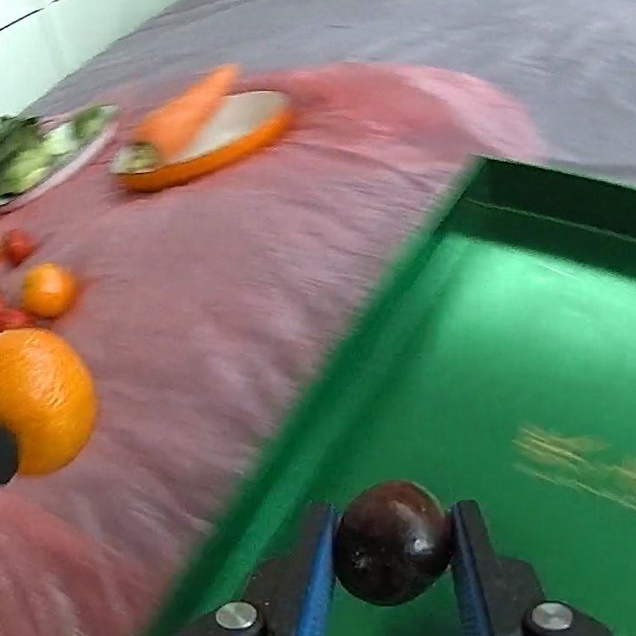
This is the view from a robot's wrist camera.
> If the arm slides the dark plum to the left in the image, does that move it away from or toward the carrot?
toward
> Pulled directly away from the camera, would the dark plum lead the way ahead of the carrot?
no
> Which way in the image would the carrot need to slide to cover the dark plum, left or right?
right
> If the true camera distance of the dark plum were mistakenly recorded as the distance of the carrot, would the recorded value for the carrot be too low or too high?
too low
